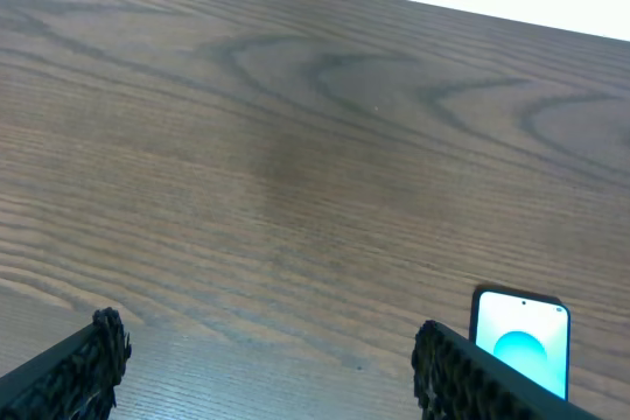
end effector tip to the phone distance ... 29.2 centimeters
